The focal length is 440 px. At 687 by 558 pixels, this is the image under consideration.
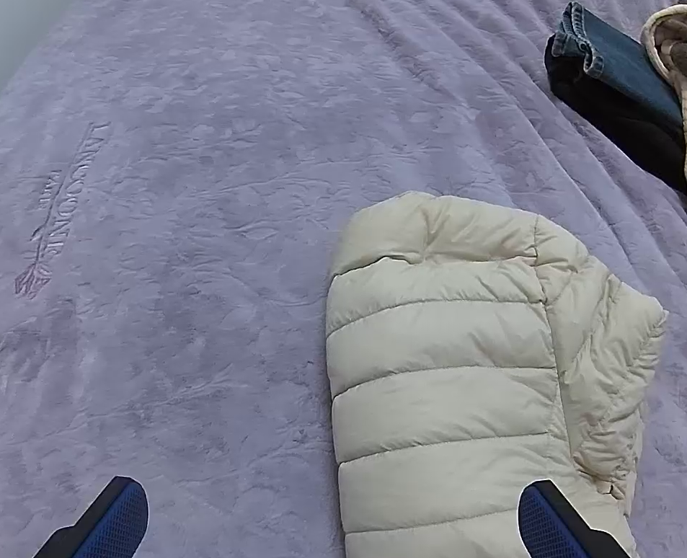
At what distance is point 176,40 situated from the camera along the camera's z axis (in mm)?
579

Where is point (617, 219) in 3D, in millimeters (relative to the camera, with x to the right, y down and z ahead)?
(313, -80, 438)

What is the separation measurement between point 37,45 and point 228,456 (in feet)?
2.69

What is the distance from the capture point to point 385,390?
0.862 feet

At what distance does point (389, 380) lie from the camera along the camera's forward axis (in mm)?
265

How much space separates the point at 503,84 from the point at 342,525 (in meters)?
0.56

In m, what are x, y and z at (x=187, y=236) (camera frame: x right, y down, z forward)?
(-0.143, -0.042, 0.390)

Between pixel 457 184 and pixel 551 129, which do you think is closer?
pixel 457 184

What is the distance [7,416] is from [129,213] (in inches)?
8.94

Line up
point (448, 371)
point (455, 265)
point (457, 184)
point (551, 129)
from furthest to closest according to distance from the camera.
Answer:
point (551, 129)
point (457, 184)
point (455, 265)
point (448, 371)

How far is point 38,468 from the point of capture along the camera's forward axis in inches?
10.91

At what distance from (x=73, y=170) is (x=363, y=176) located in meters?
0.33

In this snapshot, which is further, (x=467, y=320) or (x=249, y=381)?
(x=249, y=381)

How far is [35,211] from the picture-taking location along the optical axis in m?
0.40

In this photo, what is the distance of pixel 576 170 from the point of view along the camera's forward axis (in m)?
0.47

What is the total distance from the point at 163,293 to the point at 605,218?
18.36 inches

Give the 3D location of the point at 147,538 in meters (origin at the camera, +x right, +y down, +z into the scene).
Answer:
(-0.145, 0.186, 0.260)

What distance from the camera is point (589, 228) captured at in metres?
0.42

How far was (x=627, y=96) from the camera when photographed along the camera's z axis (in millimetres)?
475

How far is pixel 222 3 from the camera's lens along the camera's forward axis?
64.4 cm

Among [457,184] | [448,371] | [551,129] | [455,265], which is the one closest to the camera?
[448,371]

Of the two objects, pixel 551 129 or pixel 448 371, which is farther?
pixel 551 129

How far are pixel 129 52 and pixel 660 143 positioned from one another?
0.78 m
